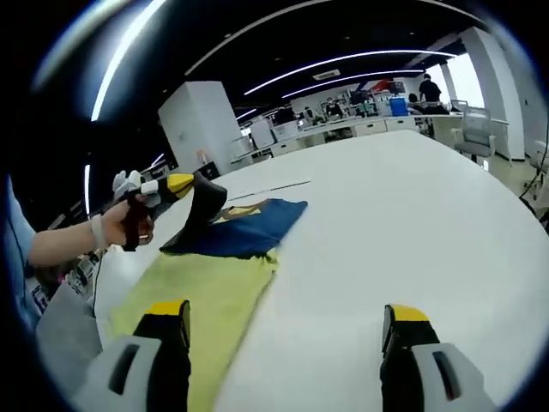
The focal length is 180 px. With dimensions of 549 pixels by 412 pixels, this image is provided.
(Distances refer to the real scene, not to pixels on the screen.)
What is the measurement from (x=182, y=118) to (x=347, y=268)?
3.379 metres

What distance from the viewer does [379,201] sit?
9.95 inches

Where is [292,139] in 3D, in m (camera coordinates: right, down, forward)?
(0.111, -1.039, 2.167)

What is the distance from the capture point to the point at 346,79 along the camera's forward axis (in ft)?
14.747

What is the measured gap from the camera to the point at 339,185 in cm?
35.8

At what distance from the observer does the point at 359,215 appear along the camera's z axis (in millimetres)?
240

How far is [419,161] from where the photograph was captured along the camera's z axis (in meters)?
0.324

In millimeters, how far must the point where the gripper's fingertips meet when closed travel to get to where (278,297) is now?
50

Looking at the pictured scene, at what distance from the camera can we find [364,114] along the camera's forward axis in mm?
4381

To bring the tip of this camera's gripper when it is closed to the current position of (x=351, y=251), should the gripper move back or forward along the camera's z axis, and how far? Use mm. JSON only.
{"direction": "forward", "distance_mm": 61}

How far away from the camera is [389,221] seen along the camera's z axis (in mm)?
205

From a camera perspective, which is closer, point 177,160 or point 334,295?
point 334,295

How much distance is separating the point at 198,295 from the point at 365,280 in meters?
0.201

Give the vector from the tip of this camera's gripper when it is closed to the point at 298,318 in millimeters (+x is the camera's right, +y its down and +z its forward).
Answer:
(1, 30, 12)

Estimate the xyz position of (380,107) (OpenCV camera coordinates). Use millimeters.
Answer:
(1431, -1676, 2035)

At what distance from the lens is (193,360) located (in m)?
0.119

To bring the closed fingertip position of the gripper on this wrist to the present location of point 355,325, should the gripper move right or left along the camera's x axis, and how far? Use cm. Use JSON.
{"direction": "right", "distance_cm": 4.4}

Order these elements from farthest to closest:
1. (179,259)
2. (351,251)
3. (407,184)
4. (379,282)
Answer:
(179,259)
(407,184)
(351,251)
(379,282)

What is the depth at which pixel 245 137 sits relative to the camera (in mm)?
2552

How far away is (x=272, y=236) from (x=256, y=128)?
2453 mm

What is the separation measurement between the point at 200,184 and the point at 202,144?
2.841 meters

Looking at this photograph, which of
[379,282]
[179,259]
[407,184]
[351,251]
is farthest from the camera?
[179,259]

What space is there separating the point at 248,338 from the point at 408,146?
2.110 feet

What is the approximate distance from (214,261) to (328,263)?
0.178 metres

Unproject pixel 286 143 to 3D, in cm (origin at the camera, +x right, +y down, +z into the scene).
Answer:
(2.3, -100.6, 223.5)

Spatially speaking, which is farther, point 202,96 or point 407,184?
point 202,96

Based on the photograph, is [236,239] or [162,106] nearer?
[236,239]
